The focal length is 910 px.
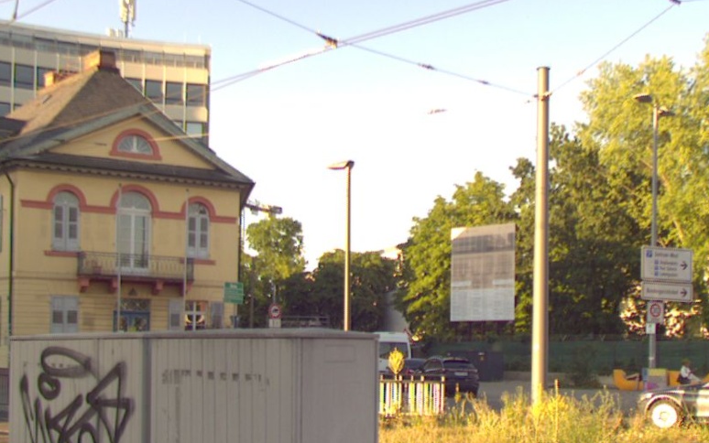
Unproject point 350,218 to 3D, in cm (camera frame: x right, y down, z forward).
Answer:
(-9, -4, 1617)

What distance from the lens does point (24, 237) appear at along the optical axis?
1438 inches

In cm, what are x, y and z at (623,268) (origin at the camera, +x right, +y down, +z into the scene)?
(1798, 312, 6165)

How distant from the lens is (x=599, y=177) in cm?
6661

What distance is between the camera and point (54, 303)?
36.8m

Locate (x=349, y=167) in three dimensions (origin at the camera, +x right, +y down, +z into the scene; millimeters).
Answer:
(-106, -898, 16343)

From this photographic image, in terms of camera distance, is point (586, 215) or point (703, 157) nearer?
point (703, 157)

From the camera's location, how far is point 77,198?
37.7m

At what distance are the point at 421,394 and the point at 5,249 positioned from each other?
24577 millimetres

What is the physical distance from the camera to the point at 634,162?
57268mm

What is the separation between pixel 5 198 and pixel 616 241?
134 feet

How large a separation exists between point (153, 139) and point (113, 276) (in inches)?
237

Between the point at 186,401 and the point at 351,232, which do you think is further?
the point at 351,232

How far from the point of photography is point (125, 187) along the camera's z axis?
127ft

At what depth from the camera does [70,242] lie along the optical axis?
123 ft

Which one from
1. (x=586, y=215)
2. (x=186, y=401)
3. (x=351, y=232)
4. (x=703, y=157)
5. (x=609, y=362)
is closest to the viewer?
(x=186, y=401)

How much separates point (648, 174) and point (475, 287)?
14406mm

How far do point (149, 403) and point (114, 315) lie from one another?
36.1 metres

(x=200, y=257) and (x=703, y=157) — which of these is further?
(x=703, y=157)

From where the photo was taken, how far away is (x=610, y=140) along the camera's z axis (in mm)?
61885

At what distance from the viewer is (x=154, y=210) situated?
129 ft

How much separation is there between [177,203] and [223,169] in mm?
2475

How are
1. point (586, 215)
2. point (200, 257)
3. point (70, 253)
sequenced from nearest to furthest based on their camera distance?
1. point (70, 253)
2. point (200, 257)
3. point (586, 215)
